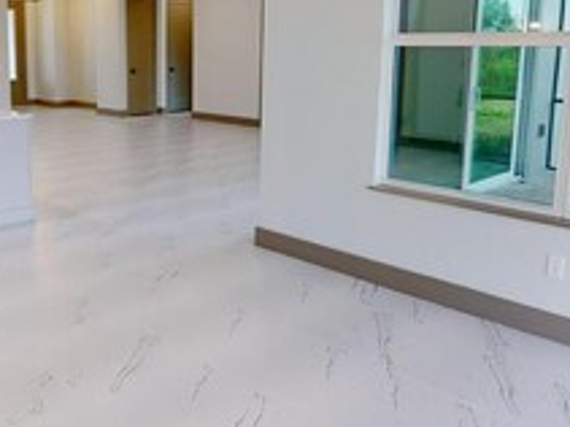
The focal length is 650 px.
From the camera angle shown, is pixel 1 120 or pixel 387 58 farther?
pixel 1 120

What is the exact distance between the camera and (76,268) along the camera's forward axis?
3.99m

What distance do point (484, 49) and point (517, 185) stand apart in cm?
75

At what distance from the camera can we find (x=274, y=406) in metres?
2.72

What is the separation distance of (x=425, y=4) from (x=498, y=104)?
2.24 ft

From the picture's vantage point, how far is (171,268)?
410cm

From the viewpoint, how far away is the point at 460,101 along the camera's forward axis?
3.88 m

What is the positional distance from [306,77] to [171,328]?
1.76 m

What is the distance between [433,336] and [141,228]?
2370mm

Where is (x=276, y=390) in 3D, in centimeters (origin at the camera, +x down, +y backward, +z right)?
(72, -283, -7)

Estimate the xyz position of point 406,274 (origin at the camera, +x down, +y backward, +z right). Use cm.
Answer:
(32, -392, 63)

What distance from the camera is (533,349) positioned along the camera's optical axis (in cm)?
340

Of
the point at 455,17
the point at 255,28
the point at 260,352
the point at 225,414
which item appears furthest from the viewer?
the point at 255,28

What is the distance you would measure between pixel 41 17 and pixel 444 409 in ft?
40.5

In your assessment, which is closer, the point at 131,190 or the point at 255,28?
the point at 131,190

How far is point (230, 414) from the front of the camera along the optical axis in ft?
8.63

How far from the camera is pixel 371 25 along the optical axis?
12.3ft

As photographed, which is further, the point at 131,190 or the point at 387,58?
the point at 131,190

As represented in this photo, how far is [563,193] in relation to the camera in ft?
11.3

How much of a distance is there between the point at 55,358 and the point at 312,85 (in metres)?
2.21

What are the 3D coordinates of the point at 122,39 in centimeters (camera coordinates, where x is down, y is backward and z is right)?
(-313, -1108, -295)

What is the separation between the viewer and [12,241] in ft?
14.5

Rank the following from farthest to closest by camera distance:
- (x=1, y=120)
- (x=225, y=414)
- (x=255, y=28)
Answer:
(x=255, y=28), (x=1, y=120), (x=225, y=414)
